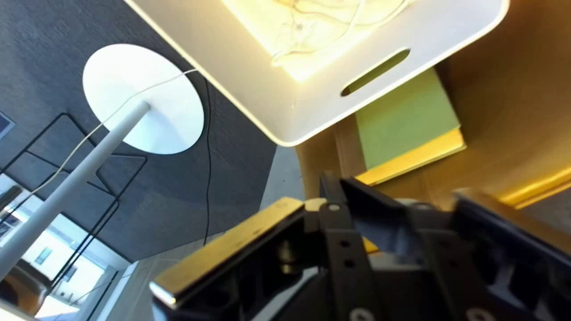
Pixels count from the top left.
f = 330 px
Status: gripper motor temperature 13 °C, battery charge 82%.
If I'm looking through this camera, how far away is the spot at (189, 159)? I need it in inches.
65.5 inches

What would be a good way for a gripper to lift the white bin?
By its rim or handle slot

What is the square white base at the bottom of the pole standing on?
The base is round, not square

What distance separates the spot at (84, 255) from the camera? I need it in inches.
99.8 inches

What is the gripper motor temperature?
13 °C

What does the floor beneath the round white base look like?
Dark grey and flat

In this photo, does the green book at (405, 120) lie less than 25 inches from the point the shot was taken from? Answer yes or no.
yes

